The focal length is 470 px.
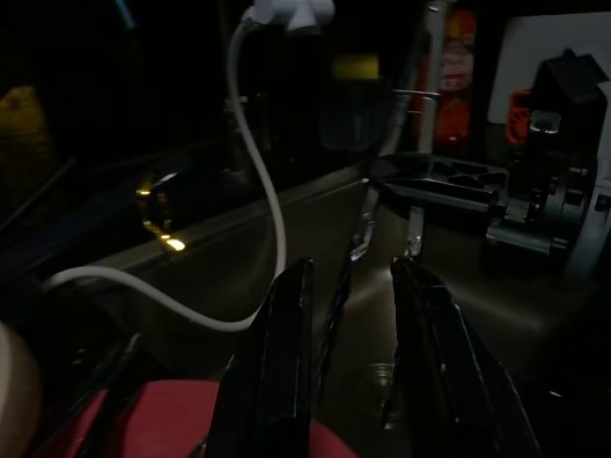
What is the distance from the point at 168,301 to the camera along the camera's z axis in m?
0.484

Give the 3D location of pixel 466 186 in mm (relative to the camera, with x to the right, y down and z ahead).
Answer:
(75, -20, 212)

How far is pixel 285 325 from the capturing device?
0.081 metres

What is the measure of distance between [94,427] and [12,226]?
0.418 feet

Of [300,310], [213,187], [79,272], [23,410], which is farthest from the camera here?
[213,187]

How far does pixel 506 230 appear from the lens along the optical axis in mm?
199

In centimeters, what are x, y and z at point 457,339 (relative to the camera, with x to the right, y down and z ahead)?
(2.6, 1.9, 7.8)

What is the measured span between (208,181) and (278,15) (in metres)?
0.272

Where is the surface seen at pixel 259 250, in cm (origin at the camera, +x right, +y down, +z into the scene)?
(-6.0, 2.9, 60.8)

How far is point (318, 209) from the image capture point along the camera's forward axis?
0.667 meters

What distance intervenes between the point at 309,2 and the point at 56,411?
39.0cm

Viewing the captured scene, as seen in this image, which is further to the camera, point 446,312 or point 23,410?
point 23,410

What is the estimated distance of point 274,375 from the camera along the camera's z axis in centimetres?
7.1

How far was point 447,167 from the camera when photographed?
0.723 feet

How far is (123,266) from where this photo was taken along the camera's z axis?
47.8 centimetres

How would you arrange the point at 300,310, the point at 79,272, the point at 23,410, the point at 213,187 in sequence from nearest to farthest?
the point at 300,310 < the point at 23,410 < the point at 79,272 < the point at 213,187

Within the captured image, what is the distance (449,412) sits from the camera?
0.067 metres

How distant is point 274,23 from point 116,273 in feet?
0.932

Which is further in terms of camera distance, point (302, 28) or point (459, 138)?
point (459, 138)

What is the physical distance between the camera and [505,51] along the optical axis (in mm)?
824

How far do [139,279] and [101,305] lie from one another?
0.096 metres

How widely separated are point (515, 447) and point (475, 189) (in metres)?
0.162

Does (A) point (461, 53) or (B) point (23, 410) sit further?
(A) point (461, 53)
